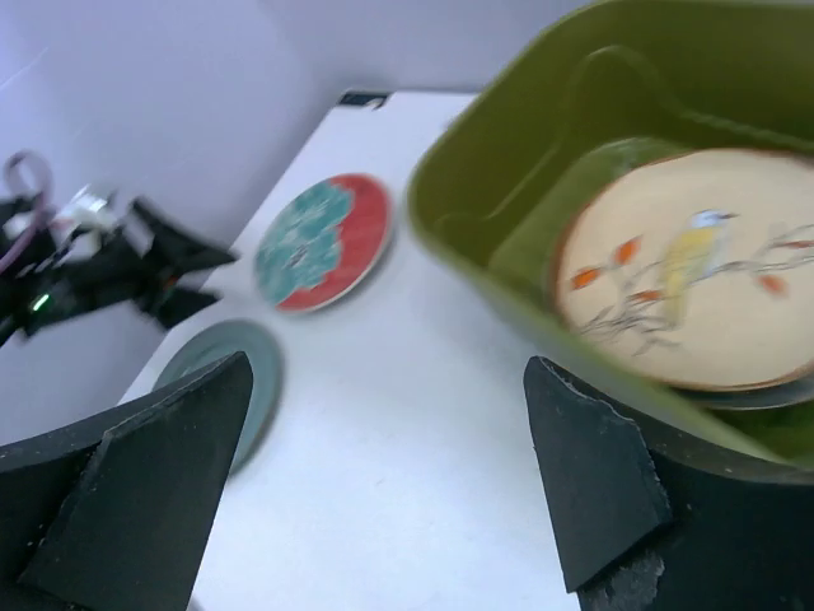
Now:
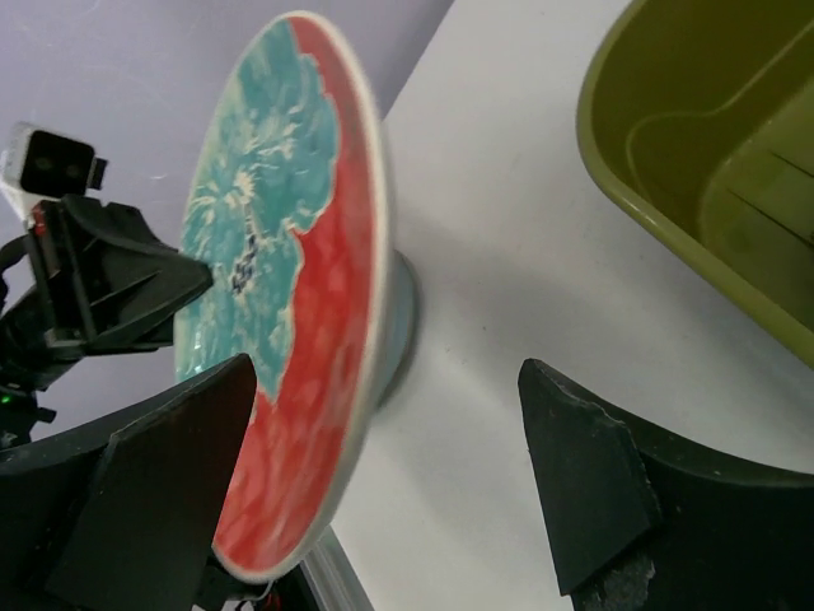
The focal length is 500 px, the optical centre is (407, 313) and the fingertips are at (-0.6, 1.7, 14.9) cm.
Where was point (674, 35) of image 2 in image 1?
[461, 164]
